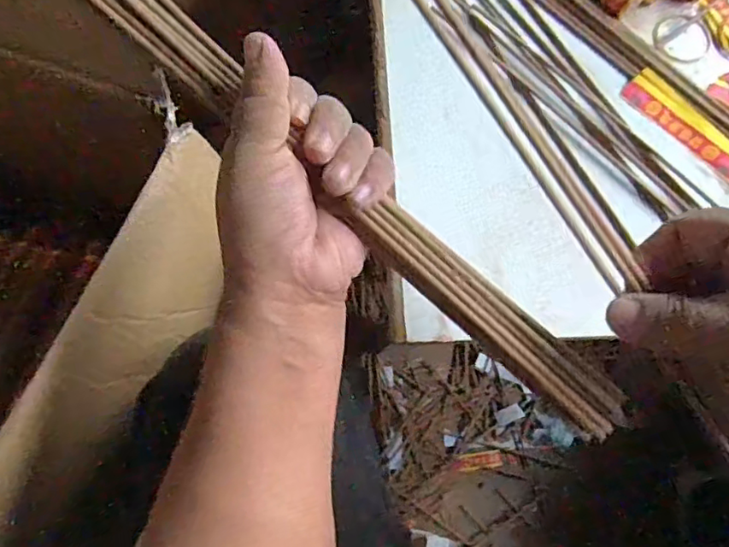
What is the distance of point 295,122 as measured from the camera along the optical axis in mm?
247

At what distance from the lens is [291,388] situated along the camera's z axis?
25.2cm

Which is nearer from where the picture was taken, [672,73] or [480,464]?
[672,73]

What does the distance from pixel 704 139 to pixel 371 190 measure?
29.5 cm

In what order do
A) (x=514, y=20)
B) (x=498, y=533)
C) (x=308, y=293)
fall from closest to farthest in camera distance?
(x=308, y=293) → (x=514, y=20) → (x=498, y=533)

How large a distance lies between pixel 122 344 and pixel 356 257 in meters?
0.217

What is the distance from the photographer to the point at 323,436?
0.271 m

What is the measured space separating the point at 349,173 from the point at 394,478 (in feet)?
1.897

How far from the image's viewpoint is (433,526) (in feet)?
2.334

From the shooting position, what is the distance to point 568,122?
0.406 meters

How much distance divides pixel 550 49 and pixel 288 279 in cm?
30.5

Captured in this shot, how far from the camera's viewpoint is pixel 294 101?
0.249 metres

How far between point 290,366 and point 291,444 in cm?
3.5

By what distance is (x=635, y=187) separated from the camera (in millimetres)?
394

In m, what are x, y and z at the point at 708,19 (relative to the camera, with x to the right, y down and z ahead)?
(0.266, -0.196, 0.441)

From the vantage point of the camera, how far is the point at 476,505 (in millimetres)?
730

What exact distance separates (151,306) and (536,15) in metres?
0.363

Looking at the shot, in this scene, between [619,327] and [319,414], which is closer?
[619,327]

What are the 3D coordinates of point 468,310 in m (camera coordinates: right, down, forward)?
(0.046, 0.016, 0.250)

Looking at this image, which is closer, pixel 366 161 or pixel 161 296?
pixel 366 161

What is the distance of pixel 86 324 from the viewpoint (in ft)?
1.209

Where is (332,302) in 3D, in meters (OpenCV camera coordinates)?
(-0.015, 0.014, 0.261)

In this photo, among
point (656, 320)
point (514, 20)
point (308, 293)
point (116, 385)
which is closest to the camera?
point (656, 320)
